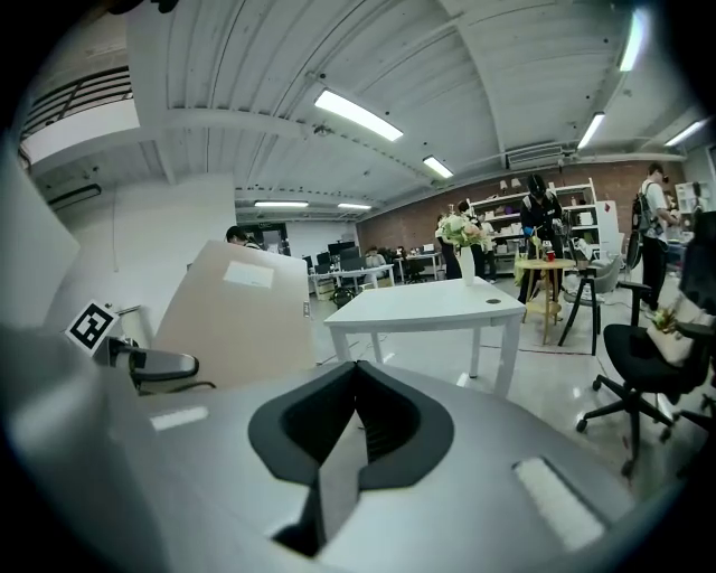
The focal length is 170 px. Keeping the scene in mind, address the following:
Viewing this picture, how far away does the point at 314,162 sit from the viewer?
9.004ft

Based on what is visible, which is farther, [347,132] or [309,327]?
[347,132]

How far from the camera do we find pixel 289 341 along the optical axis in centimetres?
27.5

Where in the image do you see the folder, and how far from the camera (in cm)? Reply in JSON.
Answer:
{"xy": [241, 309], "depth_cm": 26.3}

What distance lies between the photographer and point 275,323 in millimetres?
283

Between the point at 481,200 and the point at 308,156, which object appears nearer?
the point at 308,156

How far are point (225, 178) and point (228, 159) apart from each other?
1.200 feet

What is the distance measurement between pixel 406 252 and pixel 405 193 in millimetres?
1970

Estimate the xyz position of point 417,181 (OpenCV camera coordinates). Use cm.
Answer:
(157.8, -266.1, 397.7)

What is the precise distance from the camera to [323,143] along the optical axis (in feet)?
6.569

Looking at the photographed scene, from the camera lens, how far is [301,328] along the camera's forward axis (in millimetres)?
302

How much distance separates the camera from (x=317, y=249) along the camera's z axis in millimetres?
5668

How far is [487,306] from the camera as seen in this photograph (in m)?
0.548

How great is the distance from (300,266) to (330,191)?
4576 millimetres

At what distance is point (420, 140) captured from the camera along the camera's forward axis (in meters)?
2.399

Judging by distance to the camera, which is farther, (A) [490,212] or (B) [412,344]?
(A) [490,212]

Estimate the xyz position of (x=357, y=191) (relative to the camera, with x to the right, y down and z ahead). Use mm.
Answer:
(-25, -2635, 4602)

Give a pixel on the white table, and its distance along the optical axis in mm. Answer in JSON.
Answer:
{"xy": [431, 304], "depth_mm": 706}

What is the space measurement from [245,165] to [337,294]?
2.927 meters
